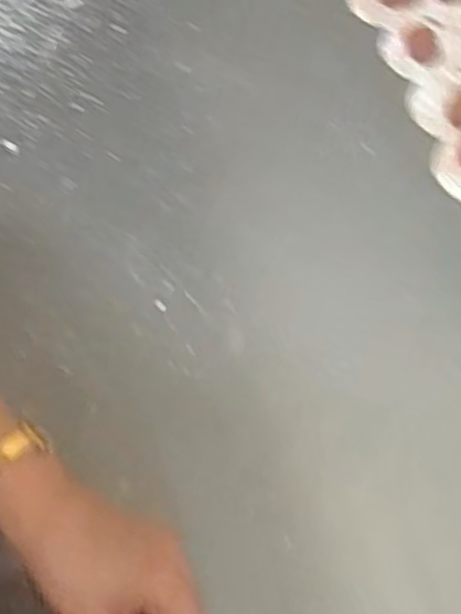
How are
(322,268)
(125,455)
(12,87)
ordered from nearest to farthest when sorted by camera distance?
(125,455)
(322,268)
(12,87)

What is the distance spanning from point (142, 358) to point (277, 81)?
31.2 cm

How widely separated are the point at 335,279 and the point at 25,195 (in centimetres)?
26.0

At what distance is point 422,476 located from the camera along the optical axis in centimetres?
53.5

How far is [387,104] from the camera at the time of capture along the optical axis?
2.244ft

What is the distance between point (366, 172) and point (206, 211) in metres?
0.14

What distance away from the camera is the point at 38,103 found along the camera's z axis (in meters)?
0.66

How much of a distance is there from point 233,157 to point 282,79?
111 mm

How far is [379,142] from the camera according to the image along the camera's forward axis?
65.9 cm

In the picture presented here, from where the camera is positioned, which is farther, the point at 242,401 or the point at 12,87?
the point at 12,87

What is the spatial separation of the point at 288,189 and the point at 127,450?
0.826ft

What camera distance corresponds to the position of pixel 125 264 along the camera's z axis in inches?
23.02

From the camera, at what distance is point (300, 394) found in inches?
21.82

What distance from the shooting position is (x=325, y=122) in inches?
26.39

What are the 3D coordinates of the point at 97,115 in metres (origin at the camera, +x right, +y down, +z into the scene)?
(-0.118, -0.171, 0.657)

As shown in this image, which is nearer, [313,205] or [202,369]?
[202,369]

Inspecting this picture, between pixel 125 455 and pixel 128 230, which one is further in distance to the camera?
pixel 128 230

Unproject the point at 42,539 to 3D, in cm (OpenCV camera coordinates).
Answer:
(-9.9, 12.0, 41.4)

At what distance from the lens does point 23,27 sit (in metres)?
0.70

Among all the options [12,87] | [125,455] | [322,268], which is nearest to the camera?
[125,455]

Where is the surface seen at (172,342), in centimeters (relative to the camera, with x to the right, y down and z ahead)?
(-4.2, 2.5, 56.0)

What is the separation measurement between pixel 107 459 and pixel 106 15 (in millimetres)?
435

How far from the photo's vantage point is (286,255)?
606mm
